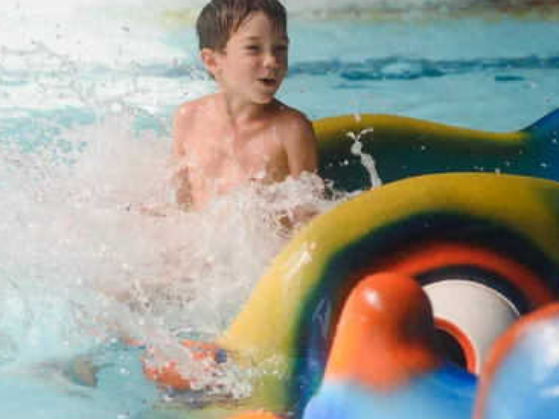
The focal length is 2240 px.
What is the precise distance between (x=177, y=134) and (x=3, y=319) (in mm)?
534

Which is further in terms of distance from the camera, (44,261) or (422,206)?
(44,261)

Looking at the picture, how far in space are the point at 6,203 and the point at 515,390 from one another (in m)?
2.33

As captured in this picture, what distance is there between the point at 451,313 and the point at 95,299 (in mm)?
1111

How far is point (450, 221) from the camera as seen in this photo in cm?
310

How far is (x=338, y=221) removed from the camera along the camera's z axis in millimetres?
3144

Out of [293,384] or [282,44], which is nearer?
[293,384]

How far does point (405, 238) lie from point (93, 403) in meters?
0.85

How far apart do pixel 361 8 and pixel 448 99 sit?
2332 mm

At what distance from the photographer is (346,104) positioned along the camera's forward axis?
785 centimetres

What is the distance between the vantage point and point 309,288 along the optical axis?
3.13m

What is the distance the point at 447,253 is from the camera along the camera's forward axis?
3086 millimetres

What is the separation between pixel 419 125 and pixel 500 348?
2681mm

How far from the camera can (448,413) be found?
231 centimetres

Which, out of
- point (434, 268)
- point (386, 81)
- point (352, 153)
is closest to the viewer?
point (434, 268)

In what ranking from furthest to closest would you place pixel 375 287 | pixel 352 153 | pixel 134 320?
pixel 352 153, pixel 134 320, pixel 375 287

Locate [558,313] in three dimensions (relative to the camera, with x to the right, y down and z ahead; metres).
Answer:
(0.25, 0.09, 2.02)

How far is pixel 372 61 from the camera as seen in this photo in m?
8.75

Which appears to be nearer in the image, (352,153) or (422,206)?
(422,206)

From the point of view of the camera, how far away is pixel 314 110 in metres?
7.73

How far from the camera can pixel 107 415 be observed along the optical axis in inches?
145

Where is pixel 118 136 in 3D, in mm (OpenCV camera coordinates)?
(-361, -164, 4999)

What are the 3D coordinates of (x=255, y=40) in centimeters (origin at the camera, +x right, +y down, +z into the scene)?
(-5, -32, 421)
